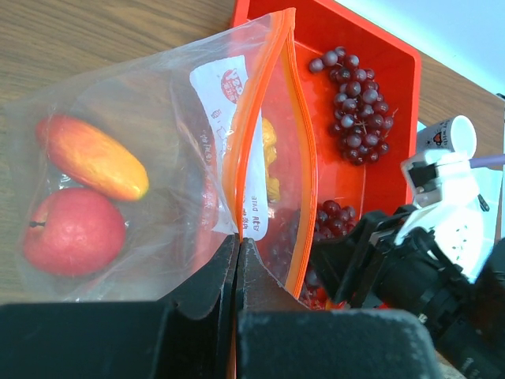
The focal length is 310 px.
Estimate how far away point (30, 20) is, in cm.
30.0
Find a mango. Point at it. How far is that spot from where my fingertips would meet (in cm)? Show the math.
Where the fingertips would meet: pixel (240, 243), depth ~ 14.8 cm
Mango: pixel (87, 154), depth ~ 26.3 cm
Ahead = object depth - fingertip depth = 26.3 - 14.8 = 11.5 cm
Right of the fingertips ~ -13.9 cm
Down from the fingertips ~ -5.7 cm
Straight-line distance = sqrt(ahead**2 + right**2 + down**2) = sqrt(11.5**2 + (-13.9)**2 + (-5.7)**2) = 18.9 cm
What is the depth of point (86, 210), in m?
0.258
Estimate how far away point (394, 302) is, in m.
0.242
